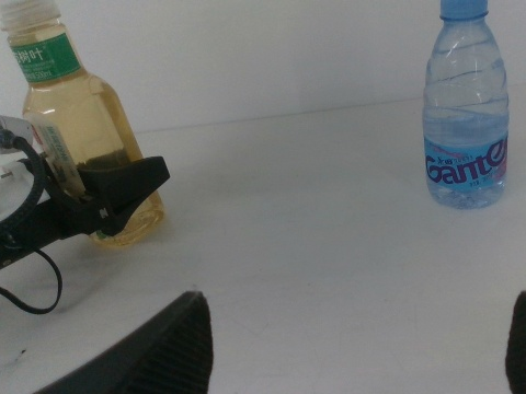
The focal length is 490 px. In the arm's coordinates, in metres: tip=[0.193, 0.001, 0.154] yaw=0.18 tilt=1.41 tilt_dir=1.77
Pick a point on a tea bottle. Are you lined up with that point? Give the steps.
Tea bottle: pixel (76, 131)
Going straight down, the gripper lands: below the picture
Gap right in the picture: about -0.206 m
Gap up in the picture: about 0.261 m
Picture right, in the arm's axes = (cos(yaw), sin(yaw)) = (cos(0.18), sin(0.18)) = (0.984, 0.179)
Picture up, in the arm's axes = (-sin(yaw), cos(yaw)) = (-0.179, 0.984)
Move = gap right * picture right + gap up * picture up = -0.206 * (0.984, 0.179) + 0.261 * (-0.179, 0.984) = (-0.249, 0.220) m
Goal = tip + move = (0.193, 0.001) + (-0.249, 0.220) = (-0.056, 0.221) m
Length of the move = sqrt((-0.249)^2 + 0.220^2) = 0.332 m
Lined up (within 0.02 m)? 0.332 >= 0.02, so no
